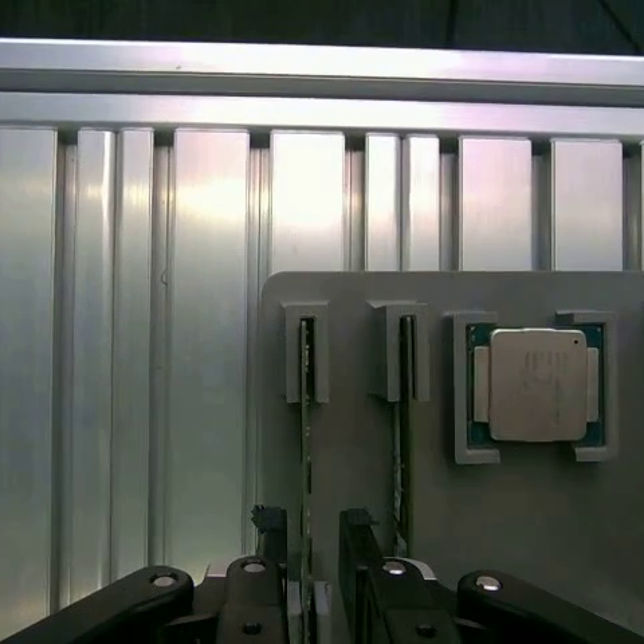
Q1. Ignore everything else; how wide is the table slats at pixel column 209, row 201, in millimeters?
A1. Just about 32 mm.

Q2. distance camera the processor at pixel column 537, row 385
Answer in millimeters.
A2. Around 200 mm.

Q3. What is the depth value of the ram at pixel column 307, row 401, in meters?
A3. Approximately 0.194 m.

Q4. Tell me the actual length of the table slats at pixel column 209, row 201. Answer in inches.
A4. 7.0 in, roughly.

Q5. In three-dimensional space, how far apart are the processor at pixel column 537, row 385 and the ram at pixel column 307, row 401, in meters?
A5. Somewhere around 0.088 m.

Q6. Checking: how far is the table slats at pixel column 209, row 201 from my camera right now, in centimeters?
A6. The table slats at pixel column 209, row 201 sits about 21.9 cm away.

